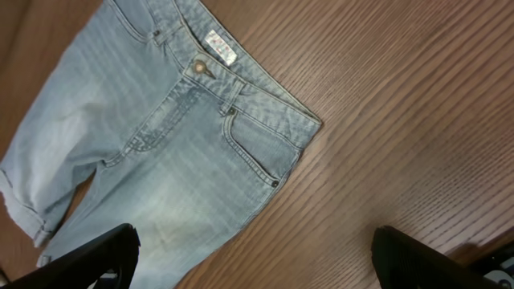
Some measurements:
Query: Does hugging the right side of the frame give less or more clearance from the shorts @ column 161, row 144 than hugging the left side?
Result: more
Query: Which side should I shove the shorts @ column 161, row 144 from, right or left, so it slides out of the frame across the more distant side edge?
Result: left
